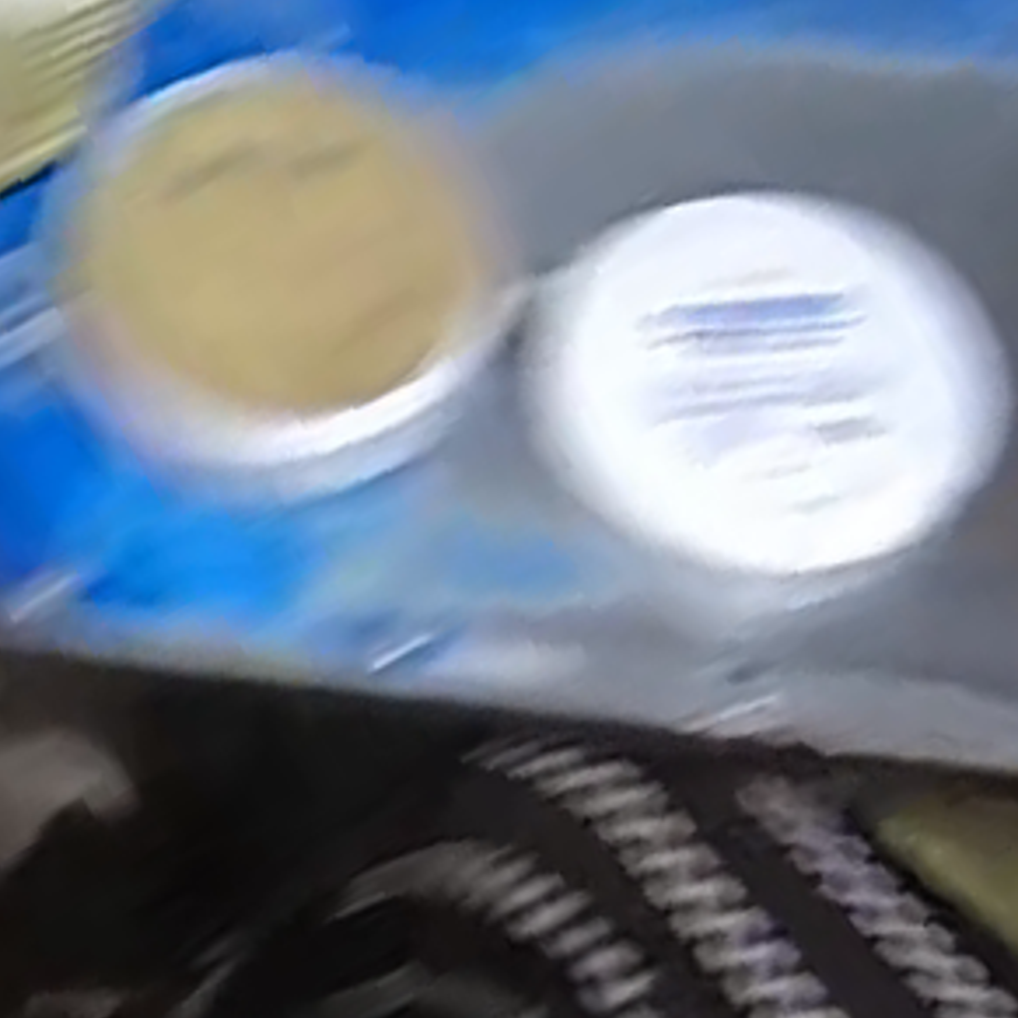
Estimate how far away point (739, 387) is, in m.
0.473
